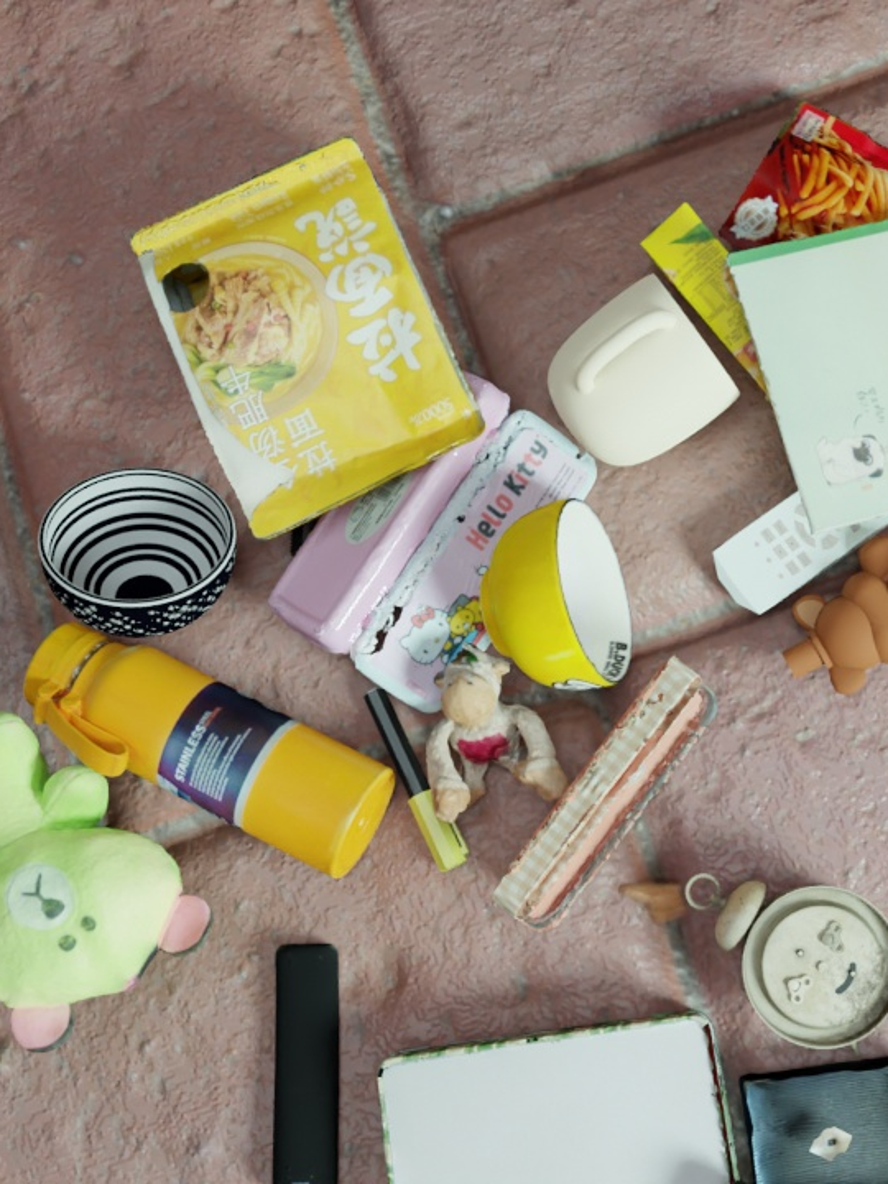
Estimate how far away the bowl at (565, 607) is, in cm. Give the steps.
Edge pixels: (559, 499), (558, 688)
Physical size parallel to the image plane ≈ 11.6 cm
Size in the image = √((559 − 558)² + (688 − 499)²) = 189 px
Focal length ≈ 1510 px
Distance from the camera = focal length × physical size / size in the image = 1510 × 11.6 / 189 = 92.7 cm
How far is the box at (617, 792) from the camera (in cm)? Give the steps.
Edge pixels: (698, 674), (517, 919)
Physical size parallel to the image plane ≈ 18.6 cm
Size in the image = √((698 − 517)² + (919 − 674)²) = 305 px
Distance from the camera = focal length × physical size / size in the image = 1510 × 18.6 / 305 = 92.1 cm
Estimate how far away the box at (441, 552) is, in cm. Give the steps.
Edge pixels: (536, 414), (359, 672)
Physical size parallel to the image plane ≈ 19.9 cm
Size in the image = √((536 − 359)² + (672 − 414)²) = 313 px
Distance from the camera = focal length × physical size / size in the image = 1510 × 19.9 / 313 = 96.0 cm
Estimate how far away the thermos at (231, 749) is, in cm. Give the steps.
Edge pixels: (29, 663), (373, 835)
Physical size parallel to the image plane ≈ 23.9 cm
Size in the image = √((373 − 29)² + (835 − 663)²) = 385 px
Distance from the camera = focal length × physical size / size in the image = 1510 × 23.9 / 385 = 93.7 cm
